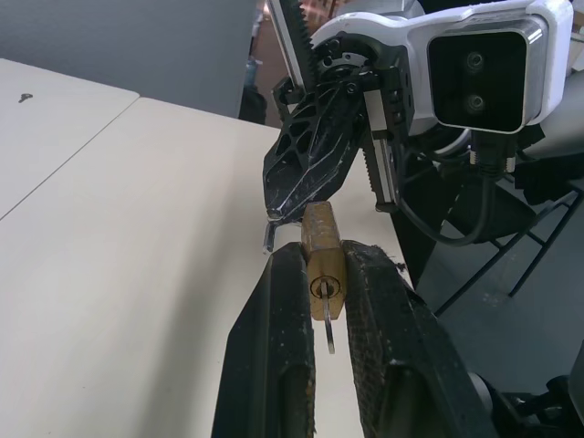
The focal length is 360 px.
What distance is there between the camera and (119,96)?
0.529 m

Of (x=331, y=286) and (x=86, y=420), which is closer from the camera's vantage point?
(x=331, y=286)

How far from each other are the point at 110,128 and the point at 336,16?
1.251 ft

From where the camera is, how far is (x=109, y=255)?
0.956 feet

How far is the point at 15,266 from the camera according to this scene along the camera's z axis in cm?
26.2

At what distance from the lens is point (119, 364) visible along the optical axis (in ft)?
0.742

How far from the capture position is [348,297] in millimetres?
91

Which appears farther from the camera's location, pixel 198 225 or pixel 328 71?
pixel 198 225

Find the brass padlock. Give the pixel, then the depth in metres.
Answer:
(323, 260), 0.093 metres

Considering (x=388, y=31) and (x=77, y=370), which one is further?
(x=77, y=370)

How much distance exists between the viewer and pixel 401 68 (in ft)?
0.476

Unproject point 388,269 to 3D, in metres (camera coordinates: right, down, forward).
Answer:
(0.021, 0.011, 0.080)

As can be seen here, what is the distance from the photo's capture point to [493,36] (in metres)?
0.124

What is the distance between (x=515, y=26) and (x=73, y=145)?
1.399 ft

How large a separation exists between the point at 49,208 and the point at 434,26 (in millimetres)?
329

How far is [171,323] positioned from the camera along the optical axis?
0.844ft

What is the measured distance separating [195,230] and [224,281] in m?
0.067

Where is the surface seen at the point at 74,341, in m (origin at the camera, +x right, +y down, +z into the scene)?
(-0.140, 0.077, 0.230)
